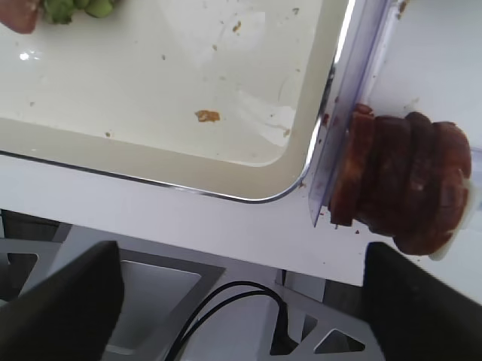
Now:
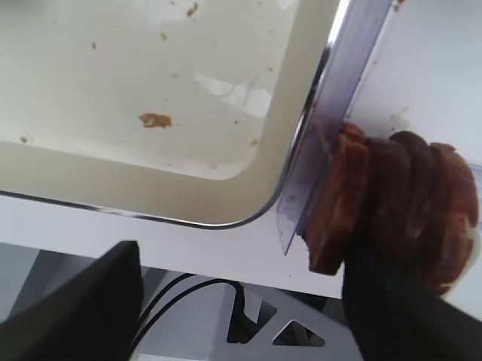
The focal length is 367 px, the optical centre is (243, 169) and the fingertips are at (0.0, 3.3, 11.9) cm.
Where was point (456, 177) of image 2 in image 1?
[451, 140]
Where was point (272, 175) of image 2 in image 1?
[300, 154]
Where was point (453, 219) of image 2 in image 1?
[449, 171]
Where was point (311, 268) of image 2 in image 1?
[331, 221]
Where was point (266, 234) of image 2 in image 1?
[301, 218]
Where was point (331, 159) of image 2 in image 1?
[347, 132]
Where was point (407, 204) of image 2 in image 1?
[409, 162]
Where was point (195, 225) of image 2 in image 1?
[238, 199]
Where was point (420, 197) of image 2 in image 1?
[421, 157]
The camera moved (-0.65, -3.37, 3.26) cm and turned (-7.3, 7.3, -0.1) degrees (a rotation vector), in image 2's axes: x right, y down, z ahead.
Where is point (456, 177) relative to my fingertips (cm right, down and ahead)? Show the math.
Match in image 1: (451, 140)
Lens distortion: small
Corrected for the turn = (451, 140) rotated by (7.3, -7.3, 0.1) degrees = (396, 96)
Disparity in y = 96 - 177 = -81 px
Pixels from centre = 96 - 169 = -73 px
Depth = (focal length * move down - pixels from centre * move ahead) / disparity = (367 * (-3.37) - (-73) * 3.26) / (-81) = (-1236.79 - (-237.98)) / (-81) = -998.81 / (-81) = 12.3 cm
Right of the camera = (x - centre x) * depth / focal length = (456 - 243) * 12.3 / 367 = 7.1 cm
Down from the camera = (y - centre y) * depth / focal length = (177 - 169) * 12.3 / 367 = 0.3 cm
Offset = (right, down, depth) - fingertips = (7.1, 0.3, 12.3) - (0.0, 3.3, 11.9) = (7.1, -3.0, 0.4) cm
Is that point where the fingertips would close? no
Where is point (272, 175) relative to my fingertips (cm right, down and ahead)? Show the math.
Match in image 1: (300, 154)
Lens distortion: small
Corrected for the turn = (300, 154) rotated by (7.3, -7.3, 0.1) degrees = (253, 107)
Disparity in y = 107 - 175 = -68 px
Pixels from centre = 107 - 169 = -62 px
Depth = (focal length * move down - pixels from centre * move ahead) / disparity = (367 * (-3.37) - (-62) * 3.26) / (-68) = (-1236.79 - (-202.12)) / (-68) = -1034.67 / (-68) = 15.2 cm
Right of the camera = (x - centre x) * depth / focal length = (272 - 243) * 15.2 / 367 = 1.2 cm
Down from the camera = (y - centre y) * depth / focal length = (175 - 169) * 15.2 / 367 = 0.2 cm
Offset = (right, down, depth) - fingertips = (1.2, 0.2, 15.2) - (0.0, 3.3, 11.9) = (1.2, -3.1, 3.3) cm
Is that point where the fingertips would close? no
